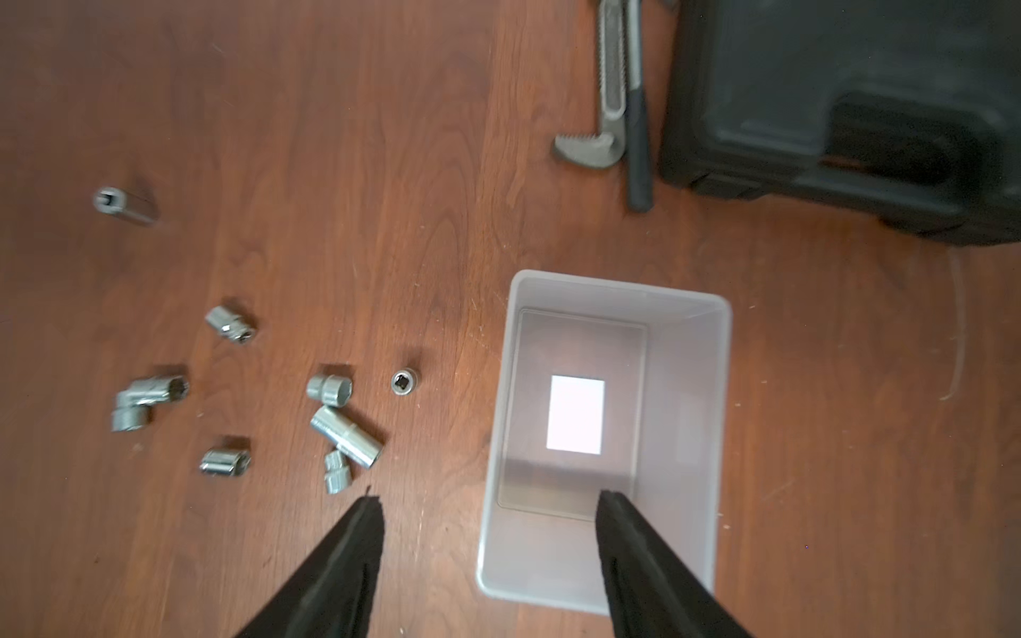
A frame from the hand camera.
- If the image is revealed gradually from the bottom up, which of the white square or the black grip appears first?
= the white square
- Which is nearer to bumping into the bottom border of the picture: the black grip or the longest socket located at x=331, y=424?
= the longest socket
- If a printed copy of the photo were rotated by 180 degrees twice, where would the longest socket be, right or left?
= left
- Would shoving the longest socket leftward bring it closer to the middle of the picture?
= no
